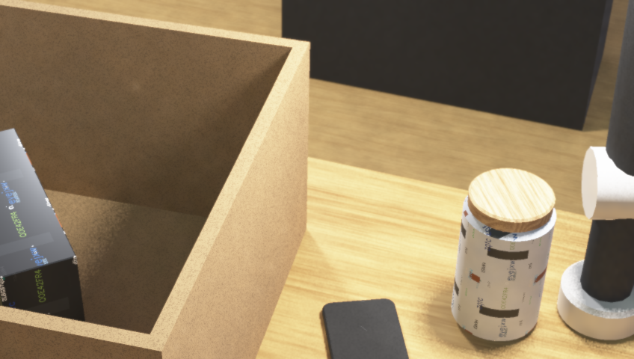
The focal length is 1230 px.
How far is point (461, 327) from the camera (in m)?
1.13
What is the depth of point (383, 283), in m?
1.19
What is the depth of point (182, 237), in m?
1.23
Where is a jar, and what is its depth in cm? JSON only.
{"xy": [503, 254], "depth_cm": 105.6}
